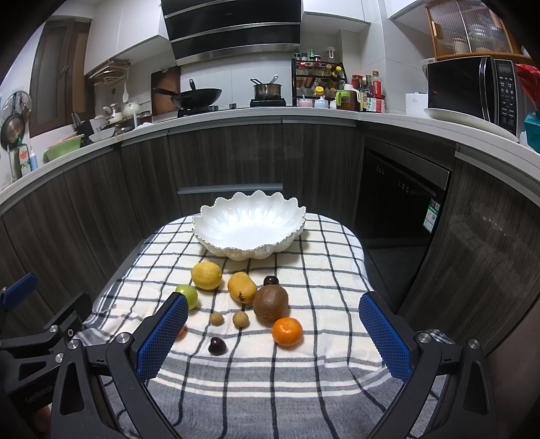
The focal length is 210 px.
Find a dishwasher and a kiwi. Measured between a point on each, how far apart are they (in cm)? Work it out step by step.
Dishwasher: at (402, 194), depth ≈ 58.6 cm
Kiwi: at (270, 304), depth ≈ 30.6 cm
Difference in the image plane ≈ 49.1 cm
Depth difference = 58.6 - 30.6 = 28.0 cm
Total distance = √(difference in the image plane² + depth difference²) = √(49.1² + 28.0²) = 56.5 cm
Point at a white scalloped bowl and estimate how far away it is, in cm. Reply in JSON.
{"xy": [255, 226], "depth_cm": 58.4}
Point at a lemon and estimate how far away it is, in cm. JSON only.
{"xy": [205, 275], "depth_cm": 36.2}
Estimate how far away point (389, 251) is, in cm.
70.6
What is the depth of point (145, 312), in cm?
32.4
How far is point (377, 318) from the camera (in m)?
0.09
